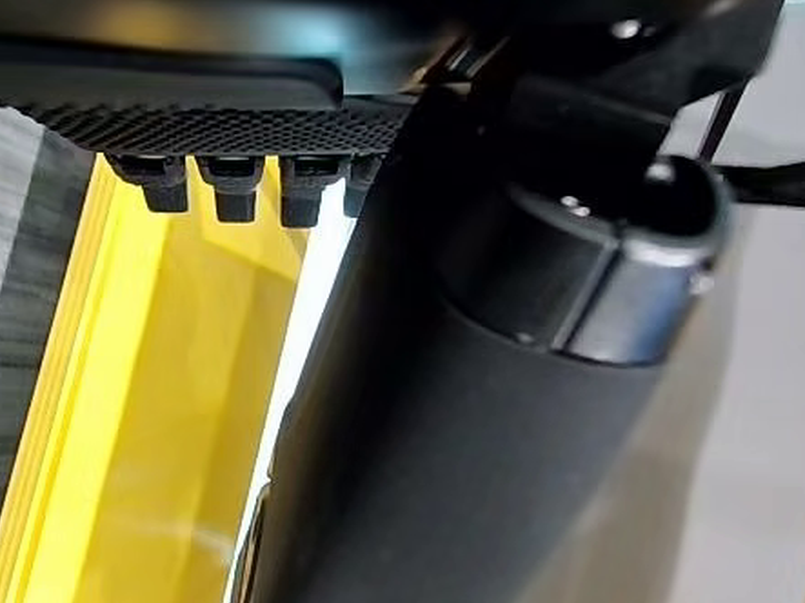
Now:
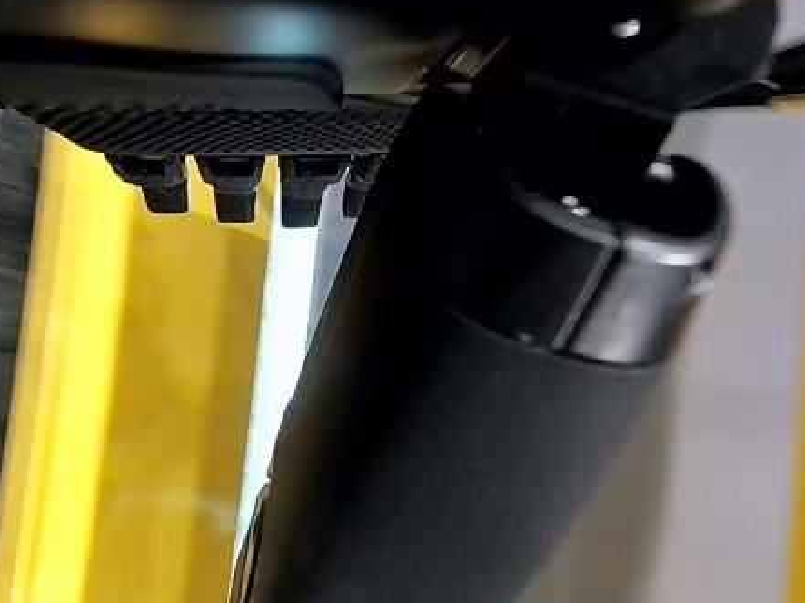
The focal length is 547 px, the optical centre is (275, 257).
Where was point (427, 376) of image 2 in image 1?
on the gripper
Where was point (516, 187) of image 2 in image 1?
on the gripper
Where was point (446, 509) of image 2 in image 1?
on the gripper
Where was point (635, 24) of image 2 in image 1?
on the gripper
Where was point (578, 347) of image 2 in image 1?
on the gripper
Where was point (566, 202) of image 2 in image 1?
on the gripper
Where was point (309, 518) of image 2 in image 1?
on the gripper
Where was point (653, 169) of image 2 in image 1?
on the gripper
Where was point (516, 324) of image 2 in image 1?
on the gripper
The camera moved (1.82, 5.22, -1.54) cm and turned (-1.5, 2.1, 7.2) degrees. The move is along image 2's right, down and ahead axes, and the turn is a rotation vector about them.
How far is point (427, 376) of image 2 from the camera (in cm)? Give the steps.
Same point in image 1: it moves with the camera, so can't triangulate
Estimated depth ≈ 7.2 cm
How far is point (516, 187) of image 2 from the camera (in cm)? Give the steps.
Same point in image 1: it moves with the camera, so can't triangulate
Estimated depth ≈ 5.9 cm
